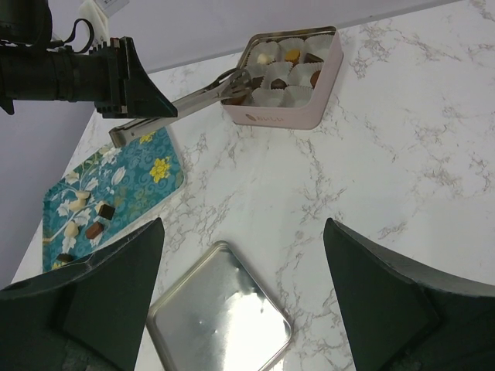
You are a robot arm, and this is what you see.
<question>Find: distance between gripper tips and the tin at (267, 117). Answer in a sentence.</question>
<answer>The tin at (267, 117) lies roughly 0.407 meters from the fingertips.</answer>
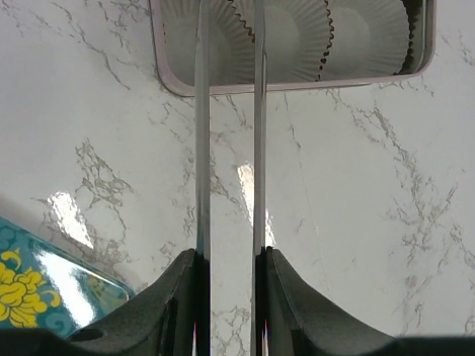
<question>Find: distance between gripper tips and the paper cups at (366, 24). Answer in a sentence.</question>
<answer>The paper cups at (366, 24) lies roughly 0.235 meters from the fingertips.</answer>
